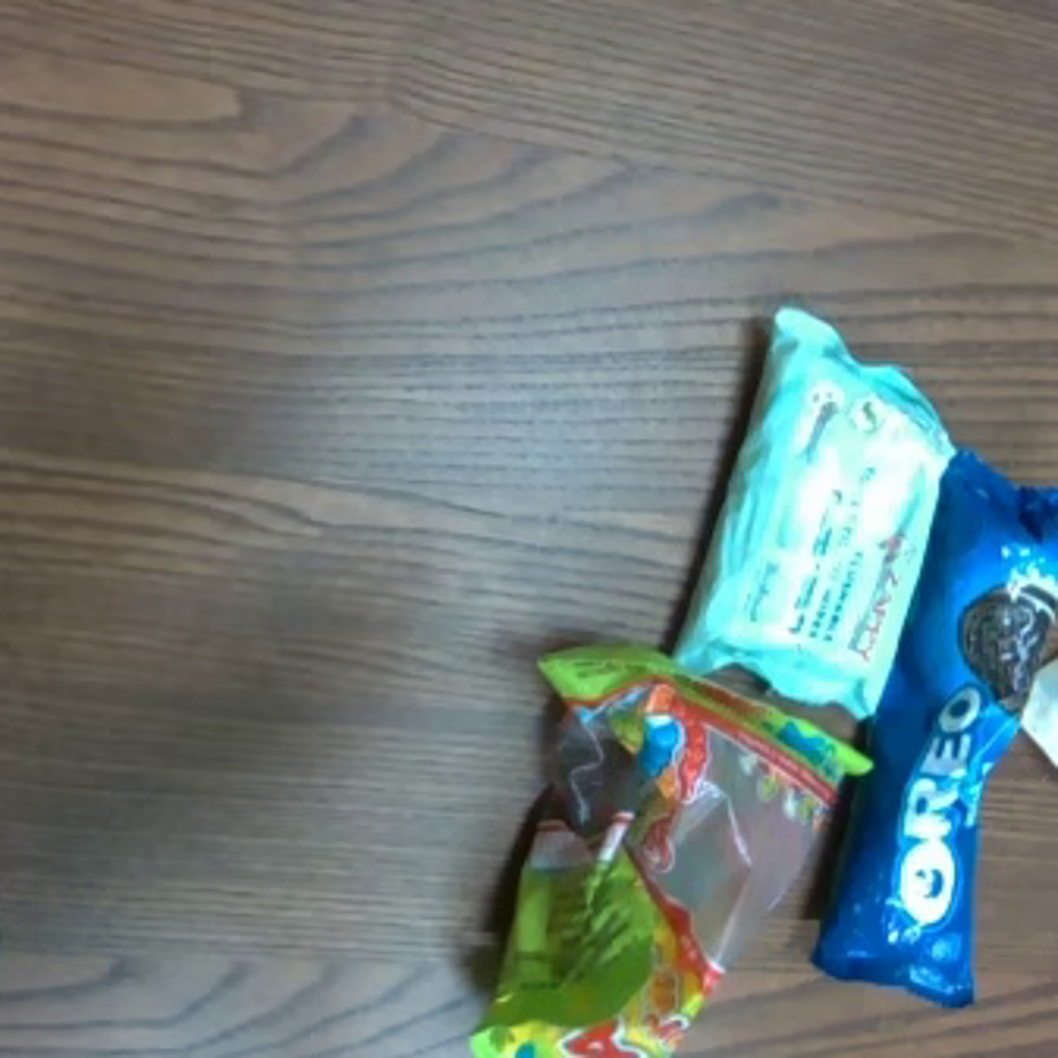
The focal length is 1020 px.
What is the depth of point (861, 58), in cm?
36.4
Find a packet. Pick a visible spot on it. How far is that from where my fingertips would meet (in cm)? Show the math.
Where the fingertips would meet: pixel (505, 907), depth: about 9.5 cm
Packet: pixel (1009, 529), depth: about 34.3 cm
Forward = object depth - fingertip depth = 34.3 - 9.5 = 24.8 cm
Right of the fingertips: about 16.7 cm
Down from the fingertips: about -4.0 cm
Total distance = sqrt(forward^2 + right^2 + down^2) = sqrt(24.8^2 + 16.7^2 + (-4.0)^2) = 30.2 cm
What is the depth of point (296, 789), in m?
0.342
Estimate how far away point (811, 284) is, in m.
0.365
